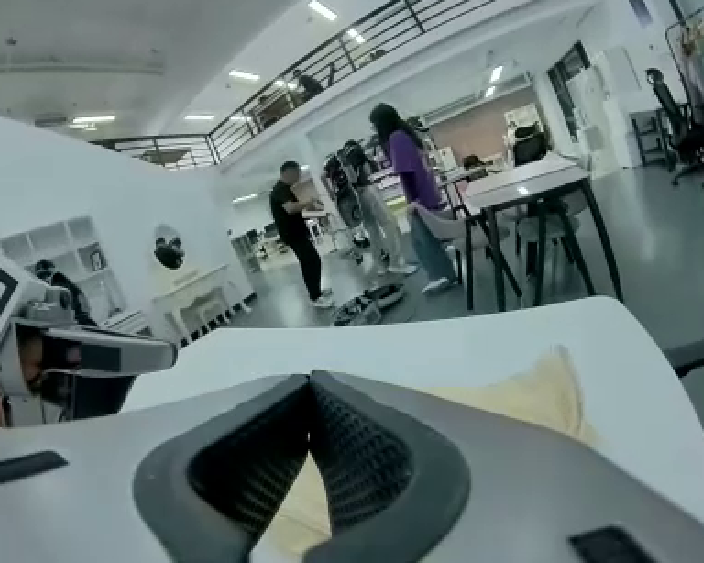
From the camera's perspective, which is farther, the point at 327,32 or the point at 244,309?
the point at 327,32

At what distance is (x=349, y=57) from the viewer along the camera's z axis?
149.67 inches

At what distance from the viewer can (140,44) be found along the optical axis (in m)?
3.546

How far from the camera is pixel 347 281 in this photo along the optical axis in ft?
12.064

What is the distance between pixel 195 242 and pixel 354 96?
3481 mm

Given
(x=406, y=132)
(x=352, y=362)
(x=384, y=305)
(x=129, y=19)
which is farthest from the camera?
(x=129, y=19)

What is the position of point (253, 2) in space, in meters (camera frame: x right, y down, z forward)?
(-1.657, -5.059, 3.324)

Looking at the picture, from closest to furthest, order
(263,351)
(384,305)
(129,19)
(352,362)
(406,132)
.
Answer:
(352,362) → (263,351) → (406,132) → (384,305) → (129,19)

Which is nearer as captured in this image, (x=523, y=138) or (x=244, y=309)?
(x=523, y=138)

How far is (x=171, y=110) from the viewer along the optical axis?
6006 millimetres

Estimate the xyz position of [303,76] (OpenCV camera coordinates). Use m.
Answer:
(-0.897, -4.148, 4.623)

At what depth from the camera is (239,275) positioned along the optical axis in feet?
13.385

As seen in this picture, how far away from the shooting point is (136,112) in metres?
5.637

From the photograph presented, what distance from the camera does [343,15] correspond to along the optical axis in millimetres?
5068

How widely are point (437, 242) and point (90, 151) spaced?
393.8 cm

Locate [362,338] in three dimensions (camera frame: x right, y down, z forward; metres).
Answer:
(0.023, 0.126, 0.623)

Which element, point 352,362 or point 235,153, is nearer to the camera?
point 352,362

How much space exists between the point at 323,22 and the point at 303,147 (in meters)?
4.042

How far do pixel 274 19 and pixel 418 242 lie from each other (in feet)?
17.913

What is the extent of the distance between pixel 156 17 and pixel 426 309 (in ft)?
22.010

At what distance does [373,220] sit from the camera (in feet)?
10.066

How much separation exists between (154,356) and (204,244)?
3.989m

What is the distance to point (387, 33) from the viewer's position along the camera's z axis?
3.630 meters
